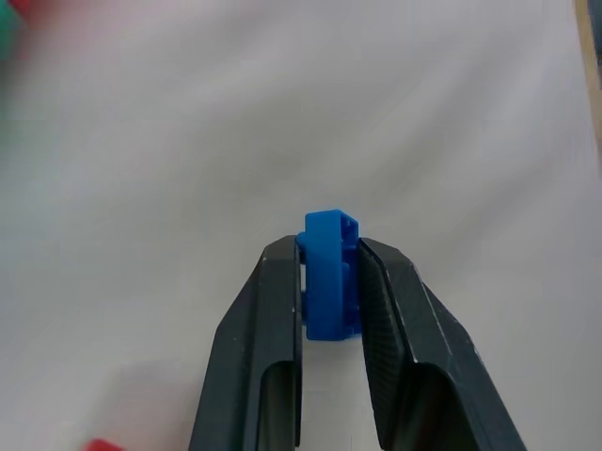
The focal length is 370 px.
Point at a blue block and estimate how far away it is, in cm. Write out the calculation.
Location: (330, 273)
Opposite edges: (327, 211), (330, 340)
Size in the image = √((330 − 327)² + (340 − 211)²) = 129 px
Actual size ≈ 3.1 cm
Depth = focal length × actual size ÷ size in the image = 370 × 3.1 ÷ 129 = 8.9 cm
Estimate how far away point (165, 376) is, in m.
0.101
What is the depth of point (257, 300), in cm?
6.9
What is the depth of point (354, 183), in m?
0.121
